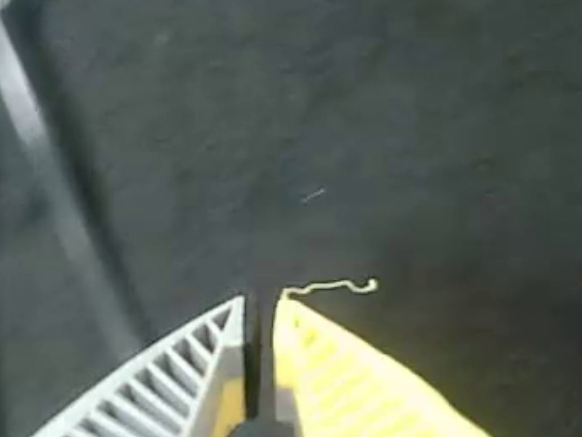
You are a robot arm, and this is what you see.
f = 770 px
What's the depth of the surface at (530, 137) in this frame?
roughly 5.8 inches
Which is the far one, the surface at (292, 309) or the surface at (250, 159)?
the surface at (250, 159)
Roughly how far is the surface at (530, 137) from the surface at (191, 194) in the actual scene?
roughly 2.8 inches
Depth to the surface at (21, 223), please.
roughly 7.0 inches
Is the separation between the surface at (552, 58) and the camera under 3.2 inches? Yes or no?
no
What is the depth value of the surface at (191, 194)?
roughly 6.6 inches
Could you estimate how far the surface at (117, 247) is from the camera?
roughly 6.7 inches
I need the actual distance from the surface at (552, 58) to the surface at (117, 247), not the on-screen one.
roughly 3.9 inches
